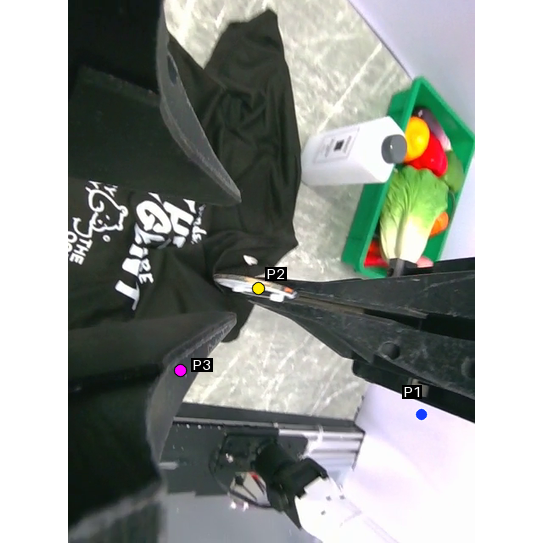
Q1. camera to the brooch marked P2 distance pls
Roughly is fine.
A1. 16 centimeters

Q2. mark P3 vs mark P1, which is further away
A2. mark P1

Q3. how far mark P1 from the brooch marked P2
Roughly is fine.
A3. 70 centimeters

